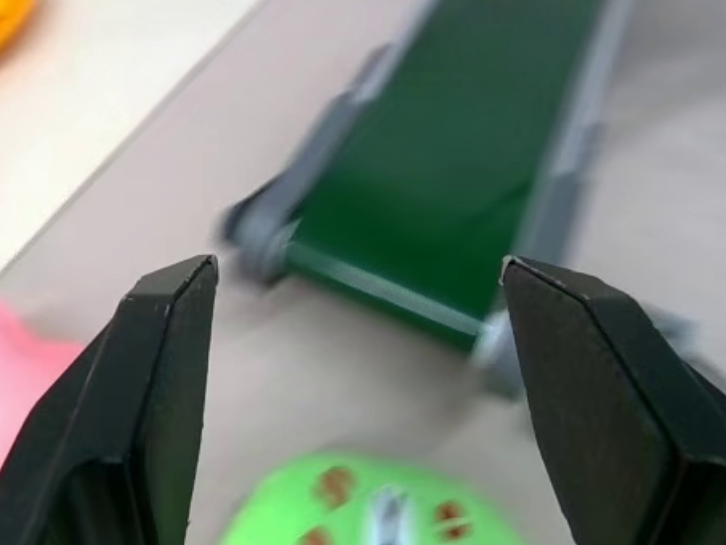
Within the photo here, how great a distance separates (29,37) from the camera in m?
0.375

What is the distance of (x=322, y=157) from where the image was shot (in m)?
0.239

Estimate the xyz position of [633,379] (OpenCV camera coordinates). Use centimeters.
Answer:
(2.9, 1.1, 7.1)

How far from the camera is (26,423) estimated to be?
6.3 centimetres

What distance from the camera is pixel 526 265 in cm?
10.1

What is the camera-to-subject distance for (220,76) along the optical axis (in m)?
0.369

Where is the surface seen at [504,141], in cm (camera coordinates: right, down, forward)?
(5.5, -5.2, 25.5)

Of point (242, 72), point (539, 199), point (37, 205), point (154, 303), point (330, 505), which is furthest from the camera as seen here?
point (242, 72)

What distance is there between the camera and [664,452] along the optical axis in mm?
66

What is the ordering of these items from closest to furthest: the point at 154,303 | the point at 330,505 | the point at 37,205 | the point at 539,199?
the point at 154,303 → the point at 330,505 → the point at 539,199 → the point at 37,205

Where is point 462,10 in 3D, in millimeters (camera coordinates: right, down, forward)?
(47, -126, 302)

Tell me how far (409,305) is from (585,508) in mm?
137

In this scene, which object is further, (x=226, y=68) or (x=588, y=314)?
(x=226, y=68)

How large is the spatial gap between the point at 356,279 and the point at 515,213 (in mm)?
64

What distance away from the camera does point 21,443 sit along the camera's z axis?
2.43 inches

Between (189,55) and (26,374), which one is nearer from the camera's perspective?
(26,374)

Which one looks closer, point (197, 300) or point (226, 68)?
point (197, 300)

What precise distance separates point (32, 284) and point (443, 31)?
0.223 meters

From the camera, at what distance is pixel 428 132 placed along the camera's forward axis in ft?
0.839

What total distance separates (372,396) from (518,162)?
0.354ft

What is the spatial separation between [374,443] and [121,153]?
0.204 metres

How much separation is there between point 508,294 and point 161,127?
28.2 centimetres

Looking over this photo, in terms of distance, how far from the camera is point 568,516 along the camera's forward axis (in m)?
0.084
